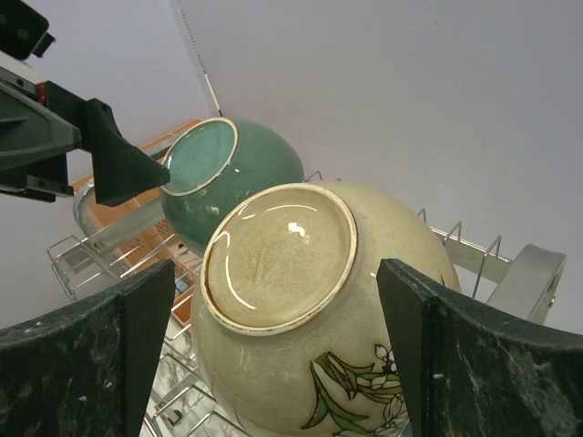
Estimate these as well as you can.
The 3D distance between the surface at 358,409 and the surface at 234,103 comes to 75 centimeters.
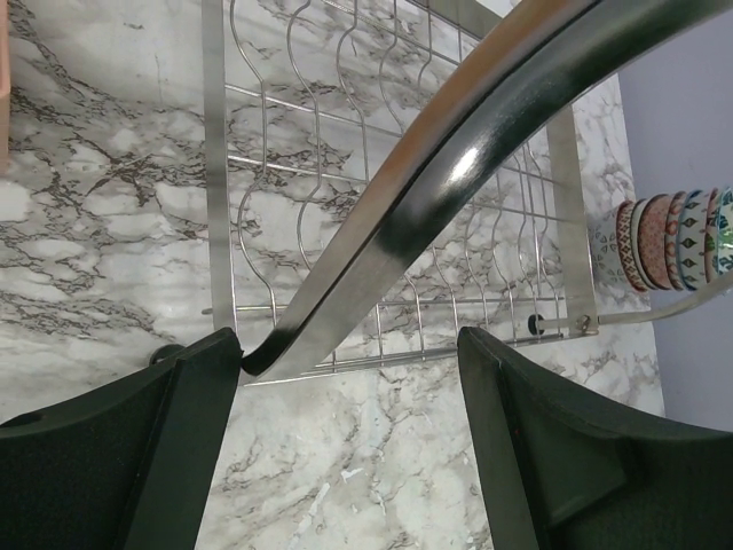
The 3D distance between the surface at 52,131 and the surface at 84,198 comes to 4 centimeters.
